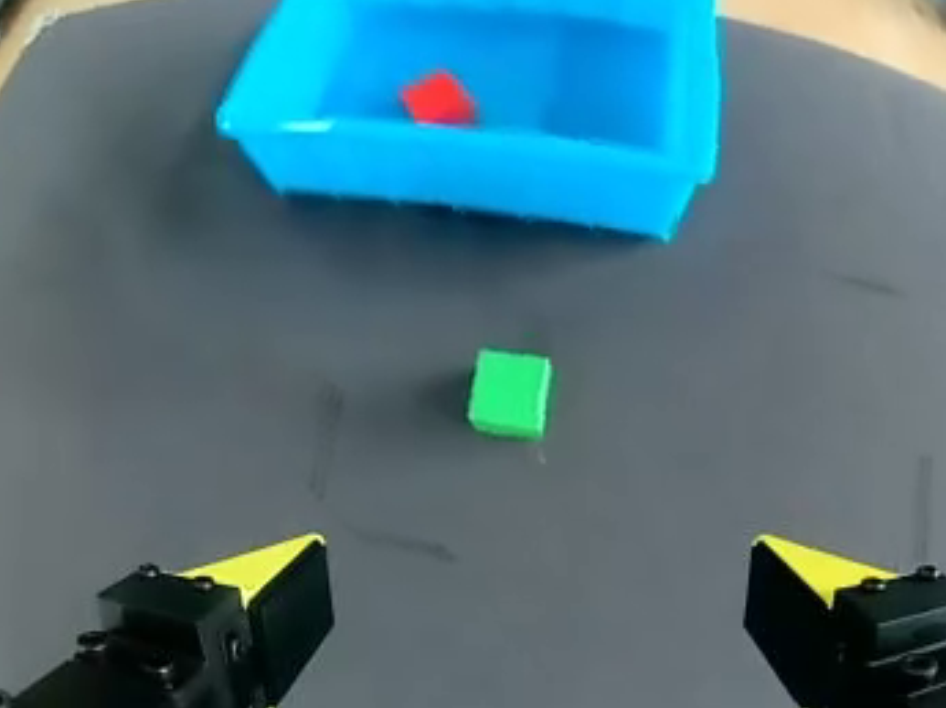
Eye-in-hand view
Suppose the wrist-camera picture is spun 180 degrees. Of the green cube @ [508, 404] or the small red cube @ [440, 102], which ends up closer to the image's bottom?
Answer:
The small red cube
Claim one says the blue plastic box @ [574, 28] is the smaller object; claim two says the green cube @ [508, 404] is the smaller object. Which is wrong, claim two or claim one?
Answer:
Claim one
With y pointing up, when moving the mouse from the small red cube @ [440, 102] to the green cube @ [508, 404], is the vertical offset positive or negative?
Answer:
Negative
